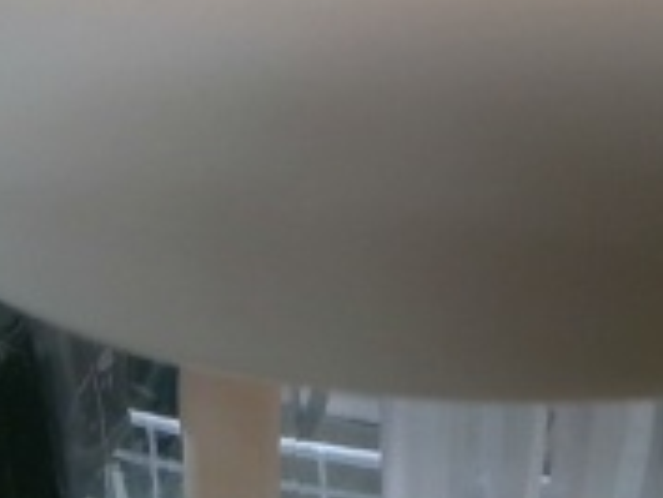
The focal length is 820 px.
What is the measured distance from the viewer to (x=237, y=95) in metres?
0.047

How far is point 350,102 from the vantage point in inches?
1.80

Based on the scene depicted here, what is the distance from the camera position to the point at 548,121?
0.147ft

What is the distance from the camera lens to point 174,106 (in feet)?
0.158

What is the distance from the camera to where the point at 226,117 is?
0.047 m

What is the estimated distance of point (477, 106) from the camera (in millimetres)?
45

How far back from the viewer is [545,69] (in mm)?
44

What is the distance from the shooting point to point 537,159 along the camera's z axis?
0.046 metres
